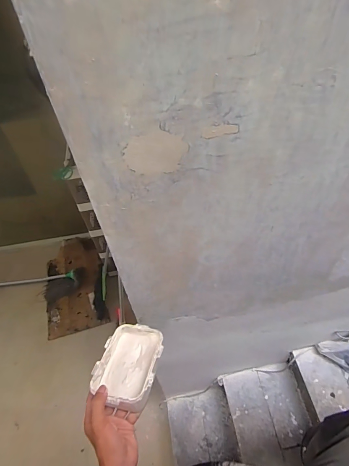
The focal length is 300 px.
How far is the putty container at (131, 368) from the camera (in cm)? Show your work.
Endpoints: (139, 324), (113, 407)
Physical size ~ 15.7 cm
Size in the image = sqrt((139 - 113)**2 + (407 - 324)**2) = 87 px
Distance from the camera = focal length * physical size / size in the image = 300 * 15.7 / 87 = 54.1 cm
